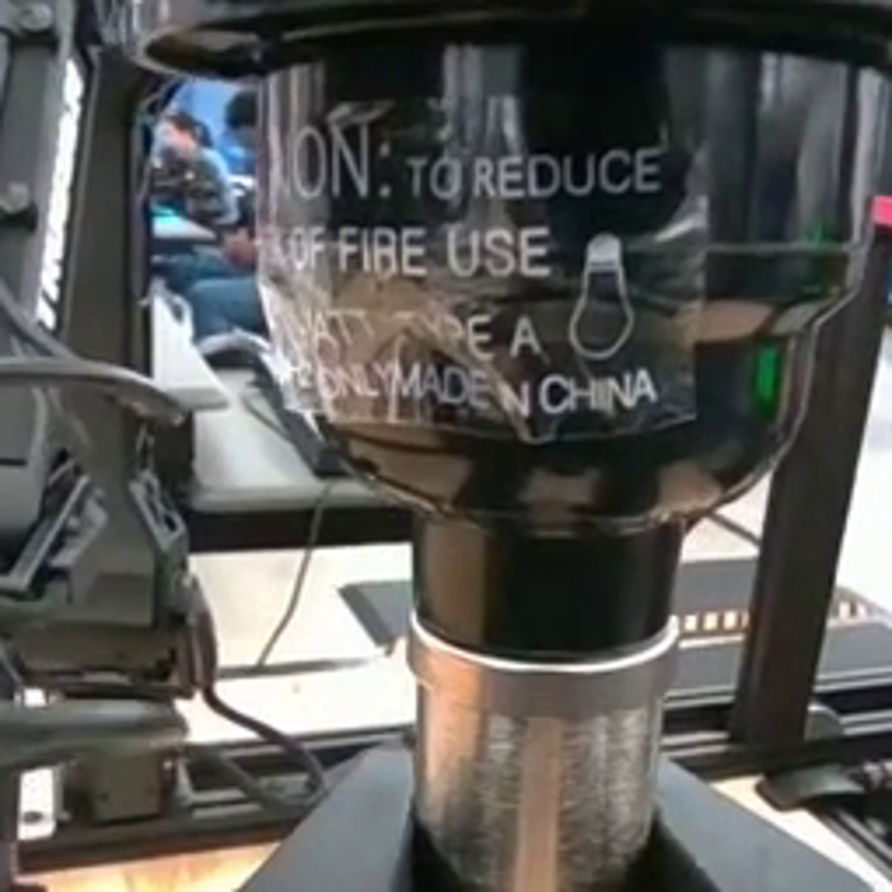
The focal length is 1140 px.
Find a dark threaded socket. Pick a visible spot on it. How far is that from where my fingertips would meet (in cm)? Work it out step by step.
Where the fingertips would meet: pixel (530, 809), depth ≈ 11.0 cm
Dark threaded socket: pixel (543, 599), depth ≈ 7.5 cm
Forward = object depth − fingertip depth = 7.5 − 11.0 = -3.5 cm
Right of the fingertips ≈ -0.2 cm
Down from the fingertips ≈ -2.0 cm
Total distance = √(forward² + right² + down²) = √((-3.5)² + (-0.2)² + (-2.0)²) = 4.0 cm
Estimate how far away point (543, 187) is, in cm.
6.2
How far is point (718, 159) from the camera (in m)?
0.062
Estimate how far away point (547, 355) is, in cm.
6.5
